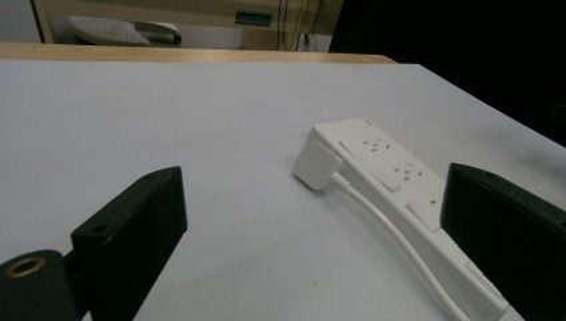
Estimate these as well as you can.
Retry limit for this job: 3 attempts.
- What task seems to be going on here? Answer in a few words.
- Handling a plug at a power strip
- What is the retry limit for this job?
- 3 attempts
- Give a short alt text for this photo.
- Power strip between black gripper fingers
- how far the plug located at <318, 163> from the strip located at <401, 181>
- 0.080 meters.
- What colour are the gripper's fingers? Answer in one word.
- Black
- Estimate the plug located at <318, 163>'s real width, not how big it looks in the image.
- 0.035 meters.
